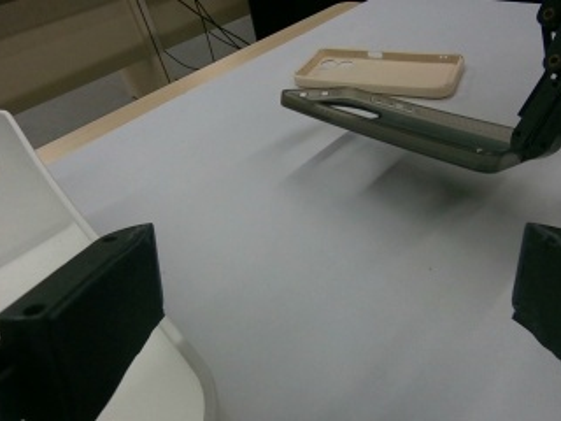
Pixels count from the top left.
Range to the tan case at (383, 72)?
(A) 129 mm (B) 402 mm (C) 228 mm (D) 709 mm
(B)
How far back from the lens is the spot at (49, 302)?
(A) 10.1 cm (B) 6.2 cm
(B)
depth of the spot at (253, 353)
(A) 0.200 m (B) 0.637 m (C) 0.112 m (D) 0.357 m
(A)
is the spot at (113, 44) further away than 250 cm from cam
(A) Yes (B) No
(B)
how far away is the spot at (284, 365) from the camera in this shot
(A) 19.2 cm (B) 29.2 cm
(A)
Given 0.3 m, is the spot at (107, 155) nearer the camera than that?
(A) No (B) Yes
(A)
